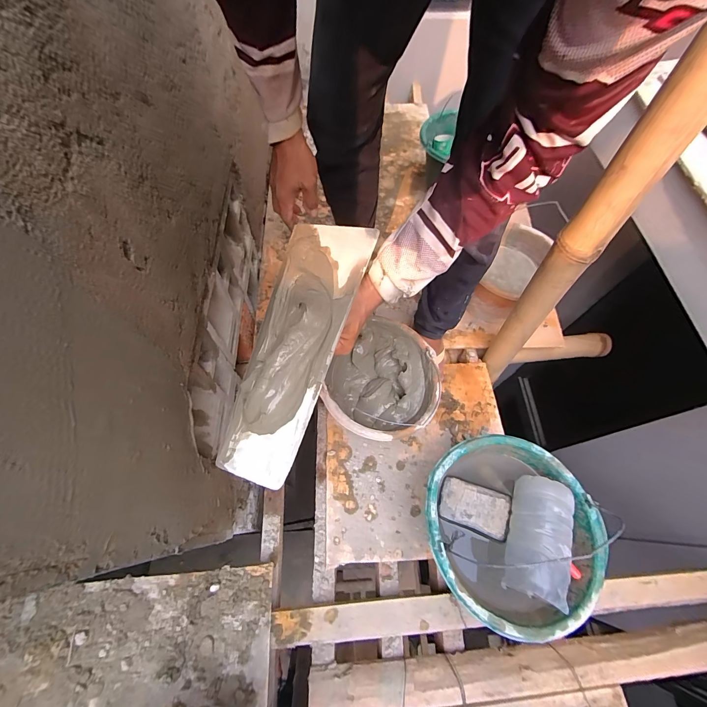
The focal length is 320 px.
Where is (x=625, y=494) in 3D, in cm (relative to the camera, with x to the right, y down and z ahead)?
(108.0, 56.1, 128.9)

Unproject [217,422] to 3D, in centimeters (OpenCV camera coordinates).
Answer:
(-25.6, 13.0, 61.1)

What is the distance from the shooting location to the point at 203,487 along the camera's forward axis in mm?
473

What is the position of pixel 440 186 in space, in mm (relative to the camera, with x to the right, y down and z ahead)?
(97, -186, 363)

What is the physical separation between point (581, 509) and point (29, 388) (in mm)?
691

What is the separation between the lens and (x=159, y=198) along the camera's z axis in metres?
0.40

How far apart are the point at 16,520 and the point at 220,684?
0.50 meters

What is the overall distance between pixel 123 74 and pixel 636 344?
165.6cm

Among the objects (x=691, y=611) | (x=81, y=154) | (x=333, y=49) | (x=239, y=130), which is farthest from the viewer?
(x=239, y=130)

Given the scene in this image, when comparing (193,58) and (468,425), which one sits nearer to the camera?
(193,58)

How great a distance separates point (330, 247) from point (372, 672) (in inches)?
26.09

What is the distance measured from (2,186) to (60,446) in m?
0.18

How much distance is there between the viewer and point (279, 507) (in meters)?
0.67

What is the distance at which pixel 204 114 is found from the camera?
0.56 m

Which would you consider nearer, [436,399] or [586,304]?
[436,399]

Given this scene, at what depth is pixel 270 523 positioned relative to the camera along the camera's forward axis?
65.0cm

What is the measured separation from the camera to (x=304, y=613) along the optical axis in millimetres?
555

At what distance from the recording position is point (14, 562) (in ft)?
0.66

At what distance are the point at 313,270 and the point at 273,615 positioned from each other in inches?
22.58

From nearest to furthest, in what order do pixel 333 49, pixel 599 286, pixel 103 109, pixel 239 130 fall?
1. pixel 103 109
2. pixel 333 49
3. pixel 239 130
4. pixel 599 286

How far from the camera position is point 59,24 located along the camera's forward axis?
262 mm

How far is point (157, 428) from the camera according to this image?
363 mm
